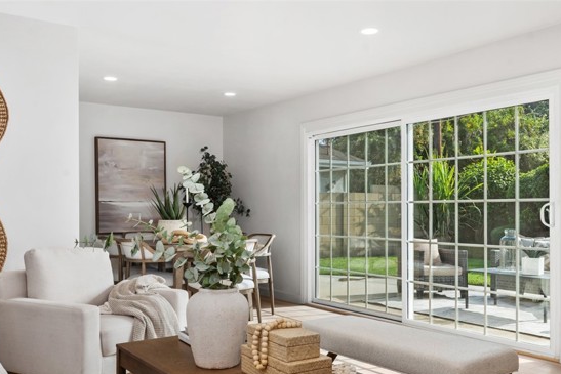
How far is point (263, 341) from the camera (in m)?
2.036
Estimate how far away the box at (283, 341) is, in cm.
207.1
